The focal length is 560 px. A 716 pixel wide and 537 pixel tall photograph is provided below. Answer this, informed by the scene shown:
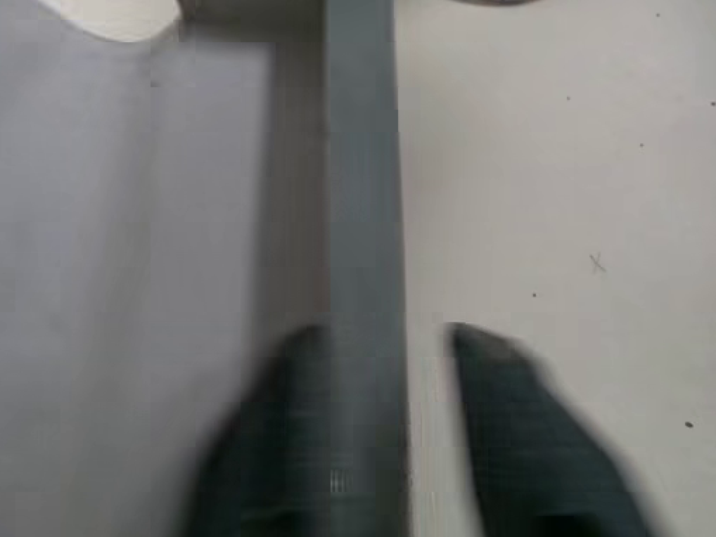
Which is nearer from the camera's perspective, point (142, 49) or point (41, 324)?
point (41, 324)

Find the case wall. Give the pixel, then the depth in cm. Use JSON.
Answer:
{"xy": [366, 235], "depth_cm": 10.7}

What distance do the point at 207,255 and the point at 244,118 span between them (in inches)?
1.62

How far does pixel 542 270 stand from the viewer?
0.140 m

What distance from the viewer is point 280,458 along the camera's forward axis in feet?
0.236

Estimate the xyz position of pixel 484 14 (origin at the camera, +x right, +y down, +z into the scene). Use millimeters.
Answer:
(37, -76, 170)

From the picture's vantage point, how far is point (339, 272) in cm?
10.3

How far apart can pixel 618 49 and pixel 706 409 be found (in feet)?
0.339

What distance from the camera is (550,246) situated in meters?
0.142

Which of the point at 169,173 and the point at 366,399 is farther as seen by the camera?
the point at 169,173

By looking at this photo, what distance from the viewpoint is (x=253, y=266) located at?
0.415ft

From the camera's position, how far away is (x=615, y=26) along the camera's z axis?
17.0 cm

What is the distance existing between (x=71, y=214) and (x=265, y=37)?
72 millimetres

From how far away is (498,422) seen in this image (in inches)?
3.18

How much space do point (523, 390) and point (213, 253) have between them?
7.6cm

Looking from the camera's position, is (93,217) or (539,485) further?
(93,217)

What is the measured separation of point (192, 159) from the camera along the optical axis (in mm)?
147

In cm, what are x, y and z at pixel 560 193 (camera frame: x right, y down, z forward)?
(5.3, -2.0, 14.8)
